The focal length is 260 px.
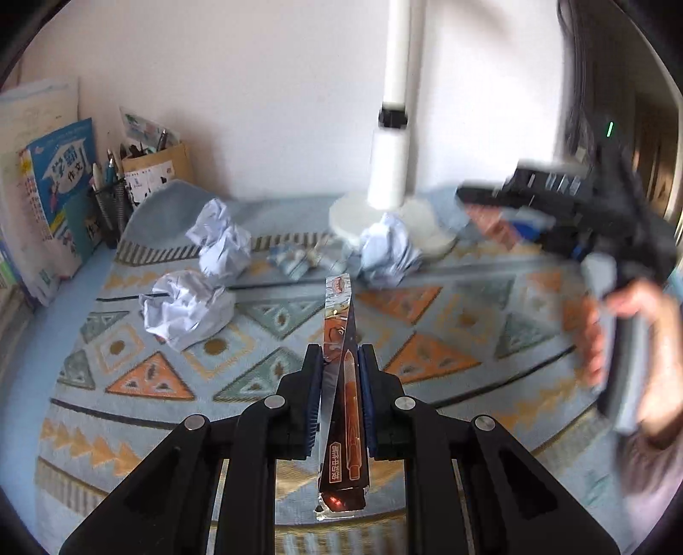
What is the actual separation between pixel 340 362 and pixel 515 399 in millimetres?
134

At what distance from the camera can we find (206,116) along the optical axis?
0.769 ft

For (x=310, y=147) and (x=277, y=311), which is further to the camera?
(x=310, y=147)

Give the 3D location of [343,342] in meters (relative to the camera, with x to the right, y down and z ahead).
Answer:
(0.002, 0.025, 0.114)

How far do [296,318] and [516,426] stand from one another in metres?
0.178

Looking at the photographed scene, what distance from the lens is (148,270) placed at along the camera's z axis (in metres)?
0.236

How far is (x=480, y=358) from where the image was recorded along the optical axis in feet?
0.550

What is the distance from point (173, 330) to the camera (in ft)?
0.584

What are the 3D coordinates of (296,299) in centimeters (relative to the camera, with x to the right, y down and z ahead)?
(-3.5, 1.1, 21.3)

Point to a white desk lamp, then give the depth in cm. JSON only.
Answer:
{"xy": [391, 171], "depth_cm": 32.2}

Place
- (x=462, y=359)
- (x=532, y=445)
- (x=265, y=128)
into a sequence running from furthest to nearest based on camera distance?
(x=265, y=128)
(x=462, y=359)
(x=532, y=445)

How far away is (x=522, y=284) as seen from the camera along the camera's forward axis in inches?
9.20

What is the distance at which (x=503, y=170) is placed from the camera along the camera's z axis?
0.329m

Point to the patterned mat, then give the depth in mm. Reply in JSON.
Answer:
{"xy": [427, 333], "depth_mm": 188}

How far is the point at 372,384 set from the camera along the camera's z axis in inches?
3.50

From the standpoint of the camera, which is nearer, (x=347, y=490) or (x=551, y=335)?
(x=347, y=490)

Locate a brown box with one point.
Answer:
[156,171]

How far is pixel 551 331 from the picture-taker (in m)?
0.182

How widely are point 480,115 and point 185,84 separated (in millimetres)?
382

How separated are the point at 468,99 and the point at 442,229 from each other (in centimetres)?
19.4

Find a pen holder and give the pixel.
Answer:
(109, 205)
